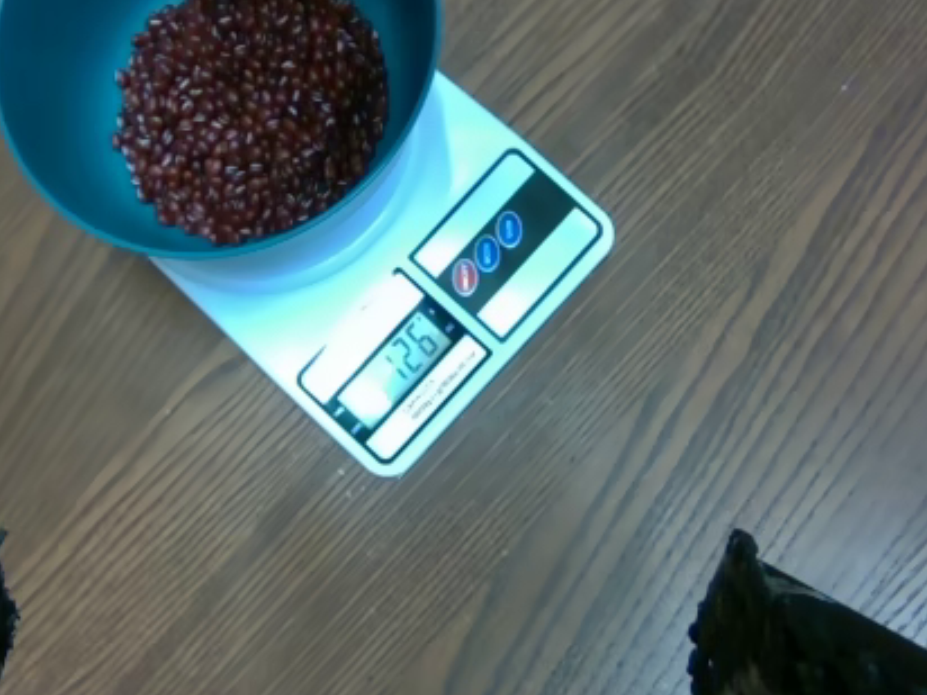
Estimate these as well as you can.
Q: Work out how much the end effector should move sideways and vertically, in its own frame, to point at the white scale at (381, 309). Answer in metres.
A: 0.006 m to the right, then 0.061 m down.
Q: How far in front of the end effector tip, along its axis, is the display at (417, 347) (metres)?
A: Roughly 0.213 m.
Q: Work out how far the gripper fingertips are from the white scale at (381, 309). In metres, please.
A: Roughly 0.230 m.
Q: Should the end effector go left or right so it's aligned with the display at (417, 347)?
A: Right.
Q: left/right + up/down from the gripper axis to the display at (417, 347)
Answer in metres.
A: 0.022 m to the right, then 0.075 m down.
